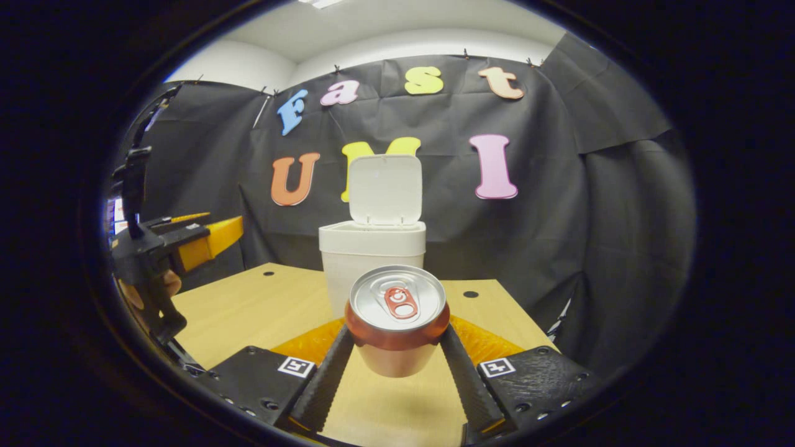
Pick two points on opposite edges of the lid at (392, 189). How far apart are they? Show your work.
Physical span ≈ 18.5 cm
Endpoints: (349, 189), (422, 189)
Span in the image = 422 - 349 = 73 px
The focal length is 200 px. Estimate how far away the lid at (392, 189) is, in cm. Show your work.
Depth = focal length × physical span / span in the image = 200 × 18.5 / 73 = 50.7 cm
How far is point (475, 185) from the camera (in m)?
0.685
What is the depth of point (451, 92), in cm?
68.5
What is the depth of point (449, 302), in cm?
57.5
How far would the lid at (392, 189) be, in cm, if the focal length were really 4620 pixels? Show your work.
Depth = focal length × physical span / span in the image = 4620 × 18.5 / 73 = 1170.8 cm
